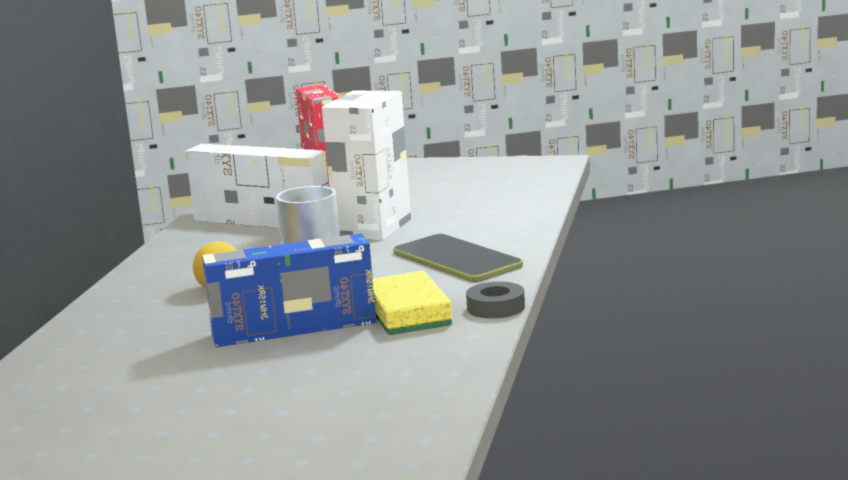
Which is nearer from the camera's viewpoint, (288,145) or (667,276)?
(667,276)

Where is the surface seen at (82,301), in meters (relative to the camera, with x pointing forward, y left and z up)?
(1.631, 0.390, -0.070)

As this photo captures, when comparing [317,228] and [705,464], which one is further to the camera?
[705,464]

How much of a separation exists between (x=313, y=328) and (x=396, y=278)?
0.118 m

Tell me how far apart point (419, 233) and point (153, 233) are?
9.963ft

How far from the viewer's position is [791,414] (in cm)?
323.4

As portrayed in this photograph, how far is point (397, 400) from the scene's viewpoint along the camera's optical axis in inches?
51.36

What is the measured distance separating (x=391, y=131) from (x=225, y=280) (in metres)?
0.406

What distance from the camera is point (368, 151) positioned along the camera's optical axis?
173.7 cm

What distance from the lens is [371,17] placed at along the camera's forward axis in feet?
15.215

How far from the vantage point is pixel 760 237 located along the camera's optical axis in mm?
4448

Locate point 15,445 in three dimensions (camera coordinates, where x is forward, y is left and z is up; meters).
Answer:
(1.271, 0.363, -0.183)

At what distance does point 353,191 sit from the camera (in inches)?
69.38

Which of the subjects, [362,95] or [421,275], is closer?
[421,275]

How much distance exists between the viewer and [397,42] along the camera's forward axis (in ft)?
15.349

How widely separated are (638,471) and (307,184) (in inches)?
57.72

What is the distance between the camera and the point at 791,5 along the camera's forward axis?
4.925 metres

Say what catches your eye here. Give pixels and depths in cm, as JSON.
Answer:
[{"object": "sponge", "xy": [410, 303], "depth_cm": 146.8}, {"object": "box", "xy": [289, 289], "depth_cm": 146.4}]
